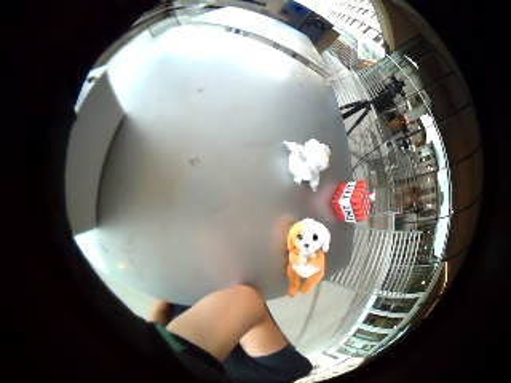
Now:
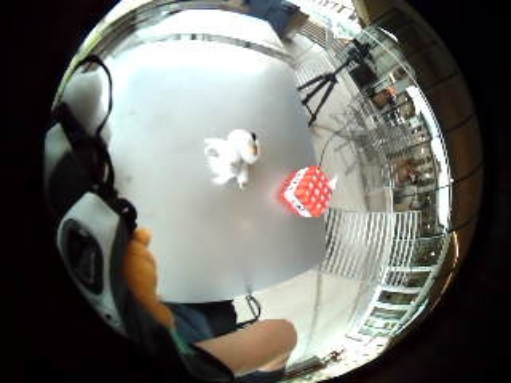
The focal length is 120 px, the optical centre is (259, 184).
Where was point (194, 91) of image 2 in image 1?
[268, 92]
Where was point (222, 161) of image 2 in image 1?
[305, 165]
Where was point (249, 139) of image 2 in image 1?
[328, 150]
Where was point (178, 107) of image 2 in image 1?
[256, 102]
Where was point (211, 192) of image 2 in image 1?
[287, 189]
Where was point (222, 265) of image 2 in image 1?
[281, 262]
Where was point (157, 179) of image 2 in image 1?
[236, 167]
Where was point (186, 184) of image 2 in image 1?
[265, 178]
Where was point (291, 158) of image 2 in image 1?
[338, 172]
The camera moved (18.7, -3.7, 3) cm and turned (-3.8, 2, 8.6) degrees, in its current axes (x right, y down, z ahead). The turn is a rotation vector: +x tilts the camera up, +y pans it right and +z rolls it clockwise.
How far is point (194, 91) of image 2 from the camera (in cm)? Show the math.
Same point in image 1: (268, 92)
Lens distortion: too large to triangulate
Depth by eye: about 30.0 cm
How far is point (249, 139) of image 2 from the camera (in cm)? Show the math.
Same point in image 1: (328, 150)
Lens distortion: too large to triangulate
Depth by eye: about 27.9 cm
